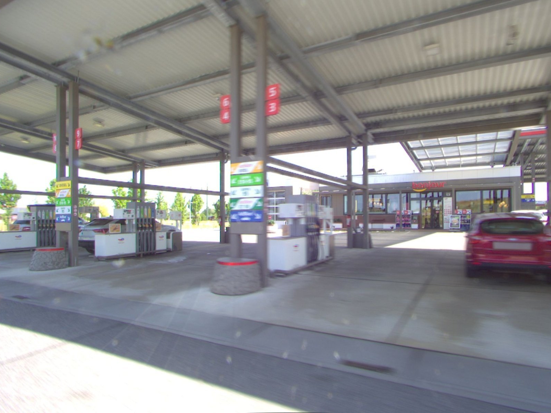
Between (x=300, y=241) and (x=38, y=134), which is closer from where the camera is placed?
(x=300, y=241)

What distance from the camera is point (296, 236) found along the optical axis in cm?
911

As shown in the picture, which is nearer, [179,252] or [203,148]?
[179,252]

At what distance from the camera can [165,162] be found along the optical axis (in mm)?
22232

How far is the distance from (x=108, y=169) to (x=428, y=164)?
2422 centimetres

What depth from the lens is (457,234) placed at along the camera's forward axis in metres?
21.7

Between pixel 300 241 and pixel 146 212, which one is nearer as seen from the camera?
pixel 300 241

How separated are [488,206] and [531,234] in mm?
28401

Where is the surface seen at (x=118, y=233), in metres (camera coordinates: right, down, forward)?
(-5.55, 0.92, 12.18)

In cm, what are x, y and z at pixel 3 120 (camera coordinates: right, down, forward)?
(-1184, -359, 1529)

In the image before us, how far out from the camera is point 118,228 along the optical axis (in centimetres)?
1249

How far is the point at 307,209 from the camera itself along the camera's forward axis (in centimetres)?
932

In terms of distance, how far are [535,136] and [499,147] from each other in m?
2.41

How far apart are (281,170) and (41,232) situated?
13.6 meters

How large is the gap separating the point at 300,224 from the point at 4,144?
63.1ft

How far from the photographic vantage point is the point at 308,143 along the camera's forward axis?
17.0 metres

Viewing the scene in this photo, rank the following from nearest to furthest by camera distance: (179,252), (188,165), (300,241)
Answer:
(300,241), (179,252), (188,165)

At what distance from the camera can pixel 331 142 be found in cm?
1643

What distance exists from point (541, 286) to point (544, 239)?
0.95 meters

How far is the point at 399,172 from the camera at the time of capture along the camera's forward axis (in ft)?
89.2

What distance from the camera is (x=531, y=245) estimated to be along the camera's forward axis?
262 inches

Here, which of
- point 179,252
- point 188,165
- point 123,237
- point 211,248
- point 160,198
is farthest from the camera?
point 160,198

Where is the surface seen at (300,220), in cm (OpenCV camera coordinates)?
(70, 36, 931)
